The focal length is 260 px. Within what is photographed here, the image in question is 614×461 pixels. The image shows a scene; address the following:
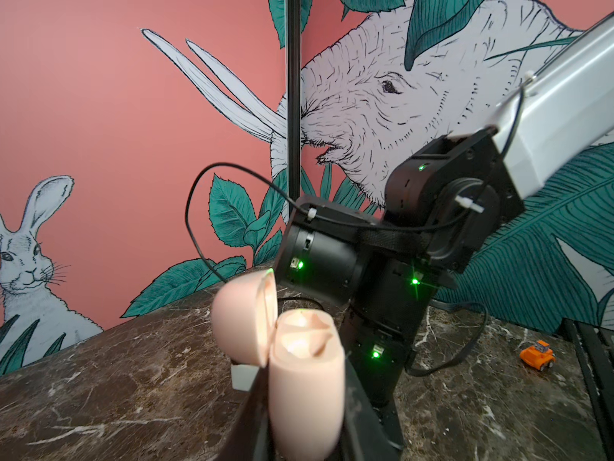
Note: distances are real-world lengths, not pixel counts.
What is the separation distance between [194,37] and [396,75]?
1.639 ft

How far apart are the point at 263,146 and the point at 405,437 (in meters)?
0.73

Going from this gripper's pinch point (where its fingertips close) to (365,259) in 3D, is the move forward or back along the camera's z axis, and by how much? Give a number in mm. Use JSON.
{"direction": "forward", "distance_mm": 93}

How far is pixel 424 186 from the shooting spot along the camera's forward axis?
17.6 cm

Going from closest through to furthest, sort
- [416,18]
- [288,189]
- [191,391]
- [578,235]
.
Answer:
[191,391], [578,235], [416,18], [288,189]

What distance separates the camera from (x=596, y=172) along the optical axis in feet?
1.57

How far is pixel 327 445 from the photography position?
65mm

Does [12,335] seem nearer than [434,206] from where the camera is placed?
No

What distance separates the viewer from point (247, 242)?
2.653 ft

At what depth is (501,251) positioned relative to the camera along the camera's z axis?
1.948 ft

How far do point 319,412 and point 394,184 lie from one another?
0.18 metres

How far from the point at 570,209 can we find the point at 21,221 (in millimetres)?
992

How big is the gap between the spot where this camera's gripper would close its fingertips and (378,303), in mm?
114

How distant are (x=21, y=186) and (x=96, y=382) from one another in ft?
1.04

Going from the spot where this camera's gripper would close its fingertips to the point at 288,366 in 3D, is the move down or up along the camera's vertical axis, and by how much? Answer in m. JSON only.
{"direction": "up", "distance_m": 0.017}

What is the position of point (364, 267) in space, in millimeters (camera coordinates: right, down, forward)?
(41, 25, 189)

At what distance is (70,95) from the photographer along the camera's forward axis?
0.44 metres

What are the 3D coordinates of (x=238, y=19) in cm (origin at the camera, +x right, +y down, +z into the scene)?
(-18.1, -52.5, 67.0)

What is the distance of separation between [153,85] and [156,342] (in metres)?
0.49

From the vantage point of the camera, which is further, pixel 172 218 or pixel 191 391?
pixel 172 218

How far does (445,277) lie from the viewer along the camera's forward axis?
19.4 cm

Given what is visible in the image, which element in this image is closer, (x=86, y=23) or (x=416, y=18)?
(x=86, y=23)

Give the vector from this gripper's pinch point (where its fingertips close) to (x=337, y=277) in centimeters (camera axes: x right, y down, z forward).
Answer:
(2.3, -1.7, 8.8)

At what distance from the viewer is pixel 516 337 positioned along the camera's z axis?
49.7 centimetres

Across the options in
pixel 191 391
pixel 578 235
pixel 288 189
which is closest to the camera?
pixel 191 391

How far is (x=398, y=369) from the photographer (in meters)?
0.20

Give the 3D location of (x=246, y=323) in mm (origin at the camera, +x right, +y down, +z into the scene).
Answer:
(-16, 23, 69)
